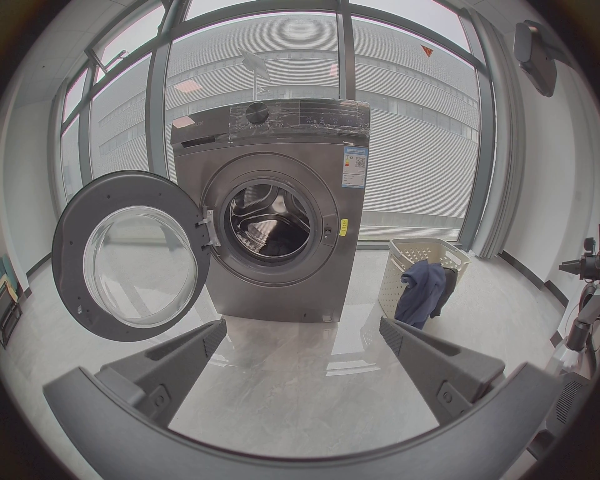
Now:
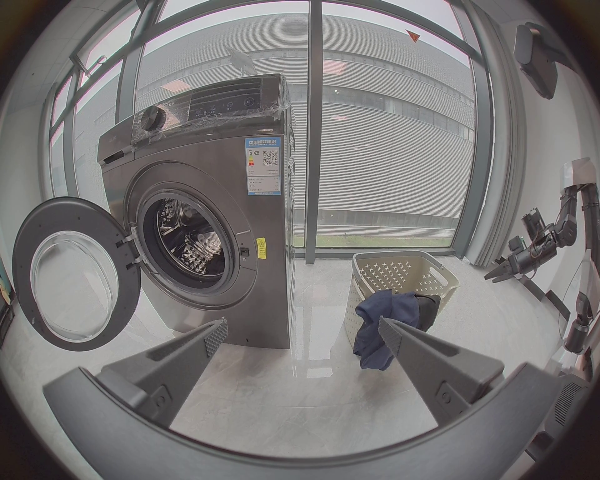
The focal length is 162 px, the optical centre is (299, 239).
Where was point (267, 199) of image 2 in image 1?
[354, 190]
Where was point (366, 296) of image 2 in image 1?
[406, 268]
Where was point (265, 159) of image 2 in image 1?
[356, 162]
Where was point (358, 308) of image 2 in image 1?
[404, 276]
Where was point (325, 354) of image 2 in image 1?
[368, 325]
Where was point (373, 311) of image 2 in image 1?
[416, 274]
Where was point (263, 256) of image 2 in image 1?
[343, 233]
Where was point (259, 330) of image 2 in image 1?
[320, 303]
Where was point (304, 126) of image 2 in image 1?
hidden
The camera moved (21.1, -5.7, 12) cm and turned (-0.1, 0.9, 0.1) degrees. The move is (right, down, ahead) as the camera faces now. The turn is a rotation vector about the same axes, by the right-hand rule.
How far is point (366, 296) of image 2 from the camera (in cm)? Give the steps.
In image 1: (406, 268)
Lens distortion: too large to triangulate
Estimated depth: about 44.8 cm
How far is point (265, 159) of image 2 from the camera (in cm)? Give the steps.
In image 1: (356, 162)
Lens distortion: too large to triangulate
Estimated depth: about 28.0 cm
